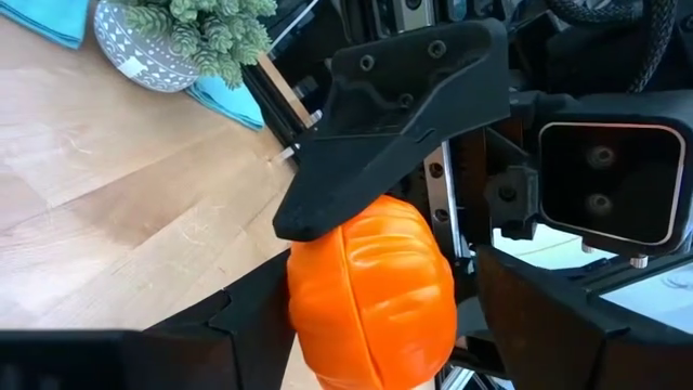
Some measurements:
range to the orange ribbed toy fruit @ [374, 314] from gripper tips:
3.1 centimeters
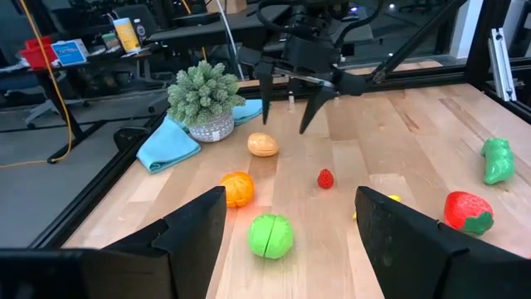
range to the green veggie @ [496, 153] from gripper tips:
37.9 centimeters
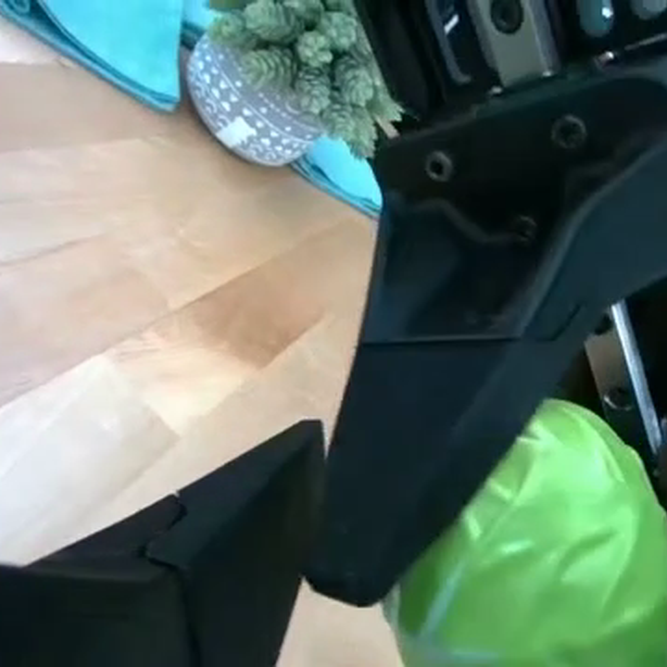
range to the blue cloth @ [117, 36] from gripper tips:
35.7 centimeters
